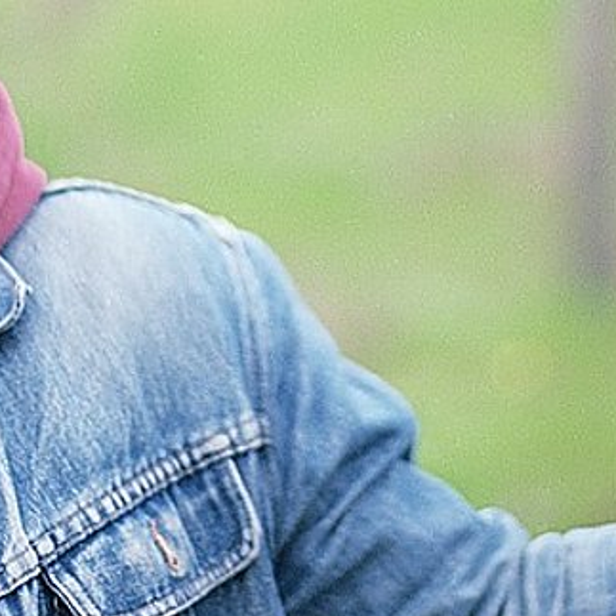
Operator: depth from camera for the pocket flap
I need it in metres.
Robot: around 1.26 metres
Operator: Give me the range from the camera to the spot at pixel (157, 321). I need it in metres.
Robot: around 1.27 metres
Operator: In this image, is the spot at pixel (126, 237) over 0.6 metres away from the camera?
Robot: yep
